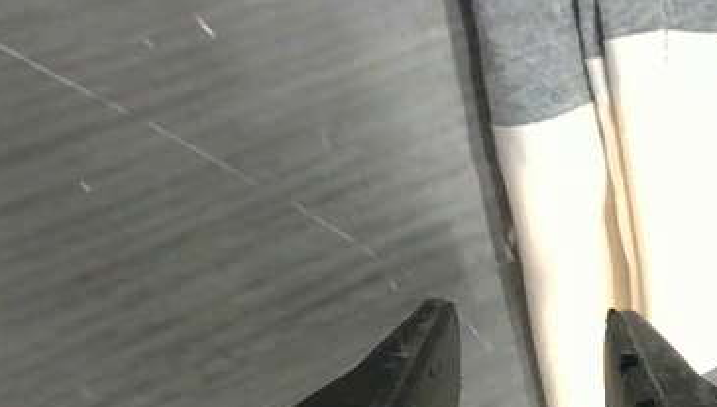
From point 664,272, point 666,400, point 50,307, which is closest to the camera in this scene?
point 666,400

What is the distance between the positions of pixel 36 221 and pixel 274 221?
0.038 m

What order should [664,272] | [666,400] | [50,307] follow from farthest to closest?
1. [664,272]
2. [50,307]
3. [666,400]

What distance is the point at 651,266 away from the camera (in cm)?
17.3

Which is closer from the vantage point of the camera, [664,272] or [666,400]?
[666,400]

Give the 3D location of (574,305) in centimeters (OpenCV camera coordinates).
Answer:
(4.6, 2.2, 17.4)

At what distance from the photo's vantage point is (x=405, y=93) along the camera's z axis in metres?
0.163

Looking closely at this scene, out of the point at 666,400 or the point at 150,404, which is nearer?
the point at 666,400

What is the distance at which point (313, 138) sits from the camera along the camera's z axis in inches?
6.32

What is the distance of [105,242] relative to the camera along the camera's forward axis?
0.155 metres

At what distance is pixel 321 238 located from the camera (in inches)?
6.47

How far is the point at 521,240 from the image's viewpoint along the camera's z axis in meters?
0.171

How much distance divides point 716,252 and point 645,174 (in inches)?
1.19

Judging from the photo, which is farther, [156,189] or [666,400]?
[156,189]

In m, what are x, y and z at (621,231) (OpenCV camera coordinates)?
(0.056, 0.006, 0.173)

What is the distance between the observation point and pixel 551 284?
17.2 centimetres

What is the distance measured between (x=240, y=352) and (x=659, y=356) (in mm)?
83

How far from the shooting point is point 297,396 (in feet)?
0.554

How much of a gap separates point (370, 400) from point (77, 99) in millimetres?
78

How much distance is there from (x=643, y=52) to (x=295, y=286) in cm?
8.2

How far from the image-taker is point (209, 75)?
0.154 meters

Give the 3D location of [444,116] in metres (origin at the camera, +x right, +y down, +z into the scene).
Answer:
(0.017, -0.017, 0.166)
